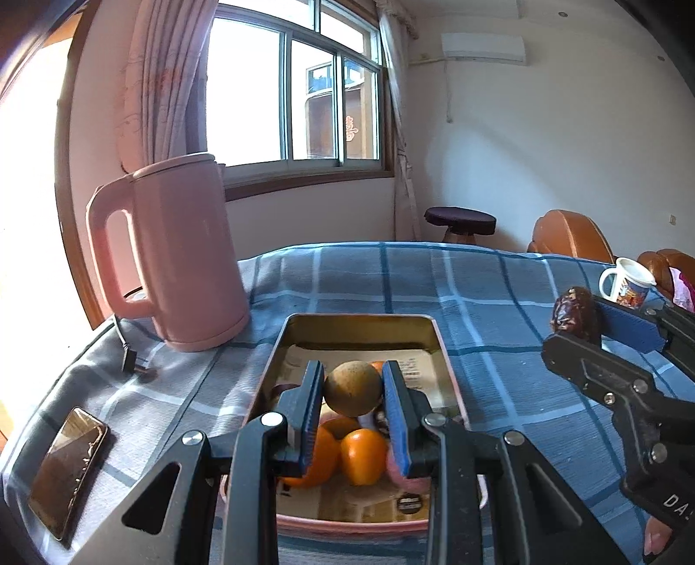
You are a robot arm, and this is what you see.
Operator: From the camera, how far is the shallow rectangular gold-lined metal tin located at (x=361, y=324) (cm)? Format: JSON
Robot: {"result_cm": 28.0}
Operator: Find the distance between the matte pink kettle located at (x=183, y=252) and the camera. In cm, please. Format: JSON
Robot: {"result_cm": 25.2}
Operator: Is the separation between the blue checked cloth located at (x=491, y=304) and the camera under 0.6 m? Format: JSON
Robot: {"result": true}
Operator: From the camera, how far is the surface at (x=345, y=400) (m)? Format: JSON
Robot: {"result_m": 0.107}
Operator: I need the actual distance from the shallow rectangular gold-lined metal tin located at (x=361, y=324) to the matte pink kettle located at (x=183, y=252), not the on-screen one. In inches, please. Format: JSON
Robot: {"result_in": 8.4}
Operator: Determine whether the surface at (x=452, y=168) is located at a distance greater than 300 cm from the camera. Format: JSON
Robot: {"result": false}
